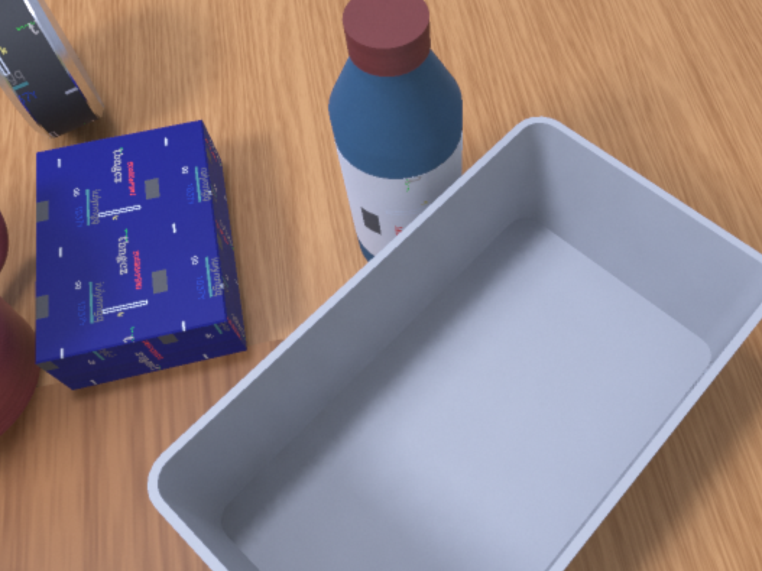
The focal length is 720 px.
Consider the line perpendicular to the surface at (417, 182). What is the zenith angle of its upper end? 90 deg
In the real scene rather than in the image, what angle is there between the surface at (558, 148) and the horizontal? 90 deg
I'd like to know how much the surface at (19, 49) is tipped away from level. 48 deg
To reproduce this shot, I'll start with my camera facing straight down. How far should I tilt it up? 28 deg
